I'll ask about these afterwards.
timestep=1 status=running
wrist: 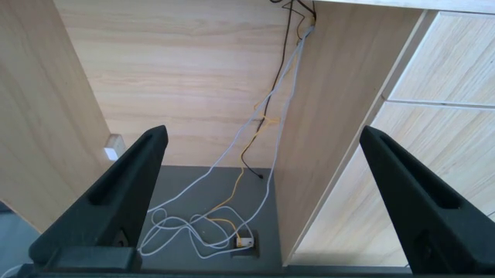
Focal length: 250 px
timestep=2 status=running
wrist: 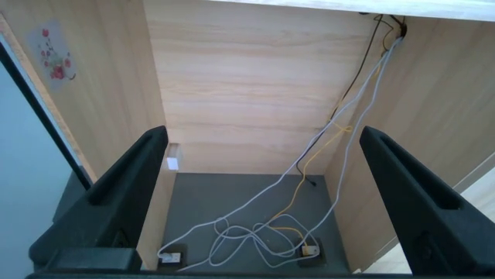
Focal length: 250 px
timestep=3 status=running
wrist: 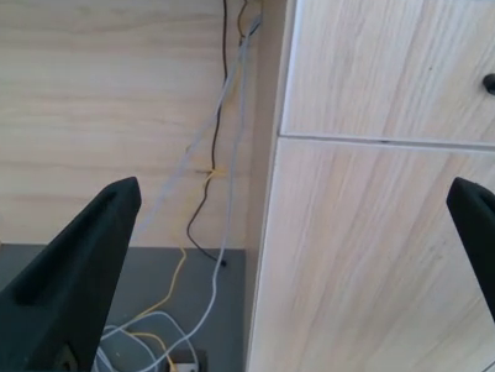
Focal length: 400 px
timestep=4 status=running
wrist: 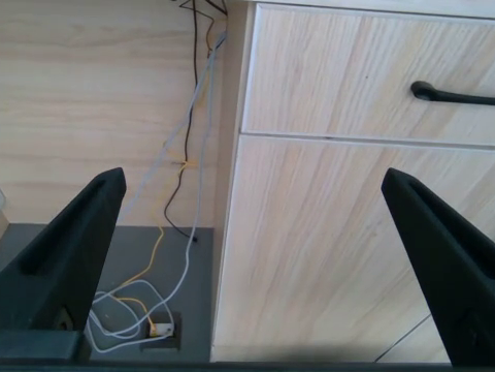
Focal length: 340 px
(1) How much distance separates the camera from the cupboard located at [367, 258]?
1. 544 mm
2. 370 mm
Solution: 1
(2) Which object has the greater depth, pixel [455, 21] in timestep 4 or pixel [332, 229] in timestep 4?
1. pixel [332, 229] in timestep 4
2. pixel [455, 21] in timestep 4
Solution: 1
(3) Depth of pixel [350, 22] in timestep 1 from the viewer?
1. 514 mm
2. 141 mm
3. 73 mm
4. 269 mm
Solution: 1
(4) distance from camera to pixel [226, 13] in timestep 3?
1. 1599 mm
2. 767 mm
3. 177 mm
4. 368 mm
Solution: 2
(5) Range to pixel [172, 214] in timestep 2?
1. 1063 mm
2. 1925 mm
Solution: 1
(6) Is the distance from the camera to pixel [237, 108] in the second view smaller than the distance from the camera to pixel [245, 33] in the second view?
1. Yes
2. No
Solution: 2
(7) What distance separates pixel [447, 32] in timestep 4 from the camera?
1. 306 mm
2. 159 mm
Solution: 1
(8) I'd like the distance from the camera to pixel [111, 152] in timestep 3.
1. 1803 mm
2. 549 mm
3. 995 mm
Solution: 3
